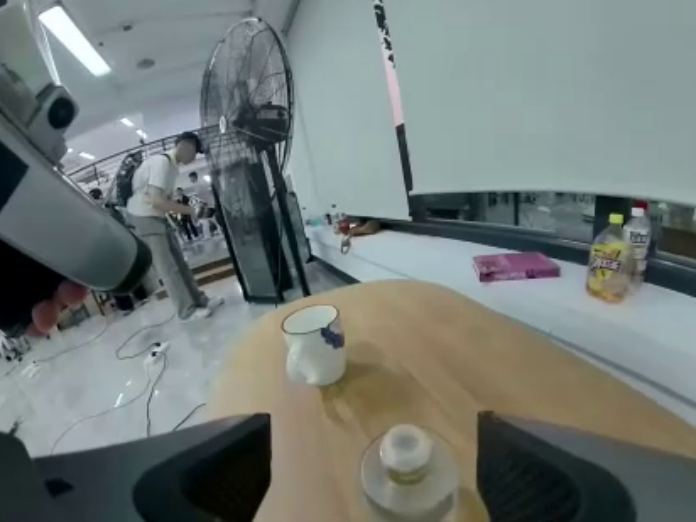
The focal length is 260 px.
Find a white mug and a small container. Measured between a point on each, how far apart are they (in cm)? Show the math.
White mug: at (313, 345), depth ≈ 29.8 cm
Small container: at (409, 487), depth ≈ 13.3 cm
Difference across the image ≈ 10.6 cm
Depth difference = 29.8 − 13.3 = 16.5 cm
Total distance = √(difference across the image² + depth difference²) = √(10.6² + 16.5²) = 19.6 cm
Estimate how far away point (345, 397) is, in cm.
31.6
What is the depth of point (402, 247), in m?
1.30
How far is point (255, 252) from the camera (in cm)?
178.0
